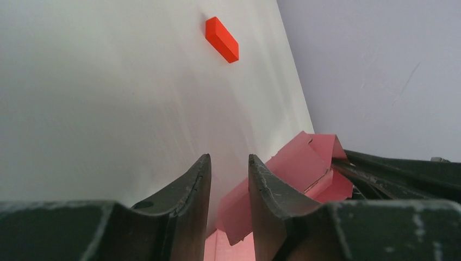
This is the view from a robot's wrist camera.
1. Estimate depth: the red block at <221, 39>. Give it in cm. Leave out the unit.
24.5
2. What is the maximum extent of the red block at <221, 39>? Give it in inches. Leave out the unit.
2.2
